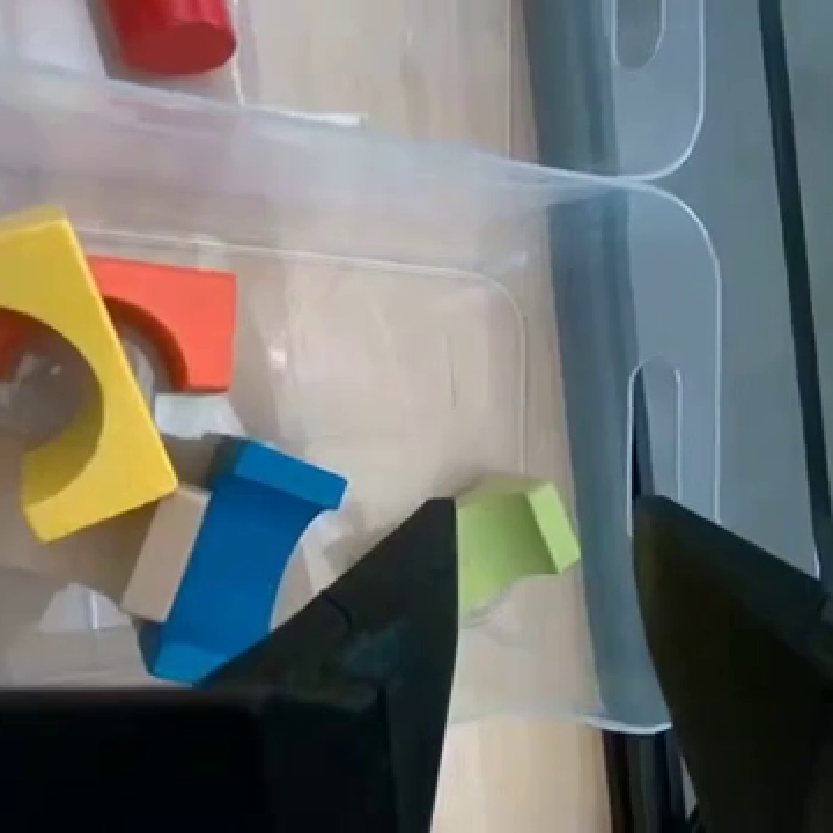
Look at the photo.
Question: Toward which side of the image, left or right, must the orange arch at x=170, y=313 move to be horizontally centred?
Answer: Right

Question: To reach the orange arch at x=170, y=313 in this image, which way should the blue arch at x=227, y=556 go vertically?
Answer: Up

Question: to avoid bumping into the blue arch at x=227, y=556, should the gripper go left or right?
Answer: Right

Question: Right or left — which way should the gripper go to back away from the yellow arch at x=116, y=401?
Answer: Right

